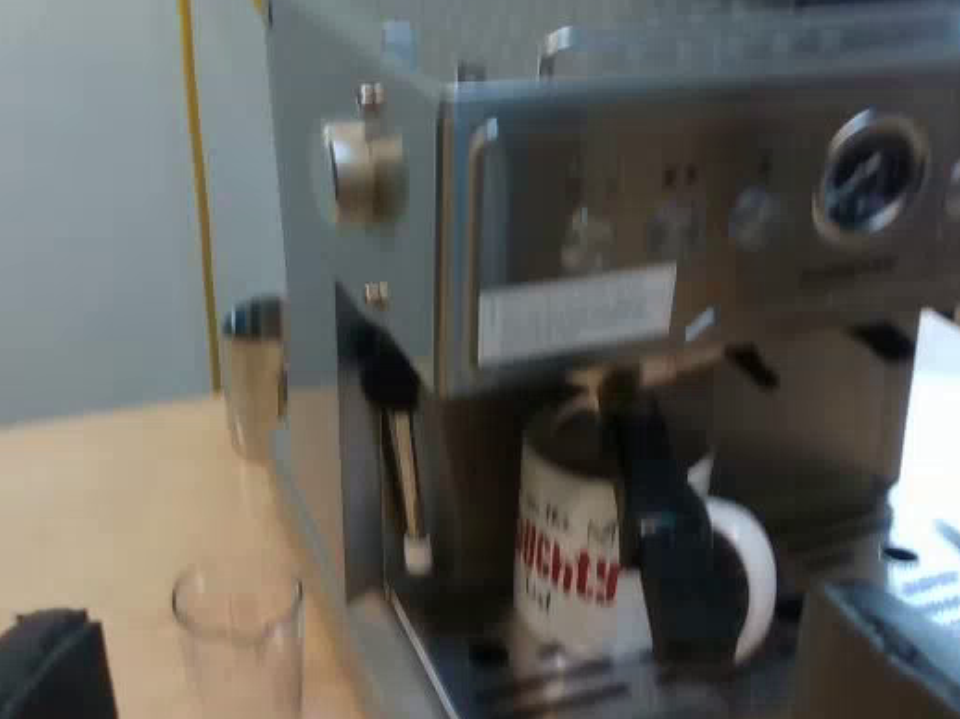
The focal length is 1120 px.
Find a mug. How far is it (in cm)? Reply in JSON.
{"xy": [577, 595], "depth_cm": 47.8}
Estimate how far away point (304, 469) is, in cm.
58.5
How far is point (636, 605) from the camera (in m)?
0.48
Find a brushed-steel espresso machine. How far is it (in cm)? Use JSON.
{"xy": [560, 167], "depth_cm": 33.2}
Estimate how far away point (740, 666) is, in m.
0.49
